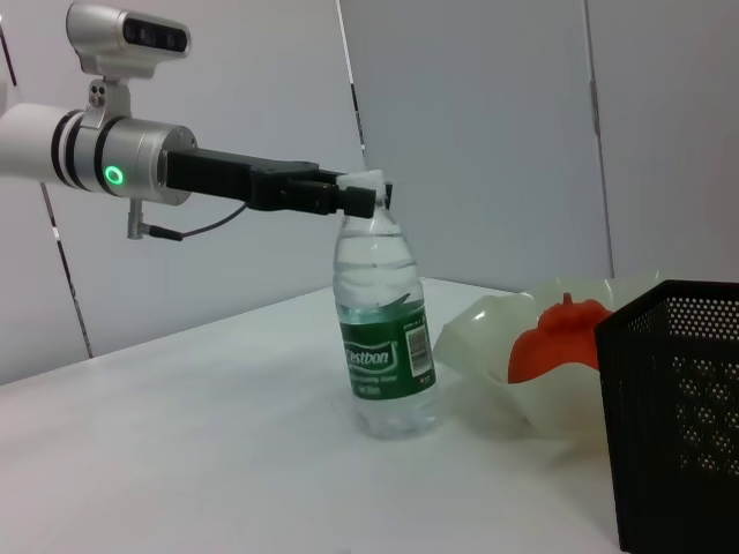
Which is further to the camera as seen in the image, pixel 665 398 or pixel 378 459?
pixel 378 459

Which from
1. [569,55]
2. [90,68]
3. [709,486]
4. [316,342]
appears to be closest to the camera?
[709,486]

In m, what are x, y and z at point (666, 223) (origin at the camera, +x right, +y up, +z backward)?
(0.244, 0.047, -0.595)

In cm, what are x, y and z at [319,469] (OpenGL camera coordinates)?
(-3.8, -12.4, -45.6)

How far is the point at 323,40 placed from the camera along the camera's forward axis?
92.7 cm

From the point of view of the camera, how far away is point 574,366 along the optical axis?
382mm

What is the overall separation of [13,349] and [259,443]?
0.456m

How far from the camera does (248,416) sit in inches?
22.31

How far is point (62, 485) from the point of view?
0.500 m

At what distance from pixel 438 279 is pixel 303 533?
1.811 ft

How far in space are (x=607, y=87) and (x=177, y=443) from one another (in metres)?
0.463

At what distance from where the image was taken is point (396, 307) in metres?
0.450

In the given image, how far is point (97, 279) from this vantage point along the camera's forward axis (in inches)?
33.36

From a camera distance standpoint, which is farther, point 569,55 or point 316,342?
point 316,342

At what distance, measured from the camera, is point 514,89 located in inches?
27.74

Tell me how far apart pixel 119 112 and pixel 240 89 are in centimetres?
43.6

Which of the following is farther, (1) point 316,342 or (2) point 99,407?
(1) point 316,342

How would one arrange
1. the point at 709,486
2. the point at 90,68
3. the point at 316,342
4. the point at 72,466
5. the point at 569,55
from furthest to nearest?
the point at 316,342, the point at 569,55, the point at 72,466, the point at 90,68, the point at 709,486

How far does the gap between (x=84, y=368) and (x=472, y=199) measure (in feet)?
1.561

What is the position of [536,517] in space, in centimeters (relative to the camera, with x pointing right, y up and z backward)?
(8.2, -12.3, -36.3)

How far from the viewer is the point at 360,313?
0.452m

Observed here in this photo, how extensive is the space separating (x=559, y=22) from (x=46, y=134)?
0.440 metres

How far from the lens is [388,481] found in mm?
424
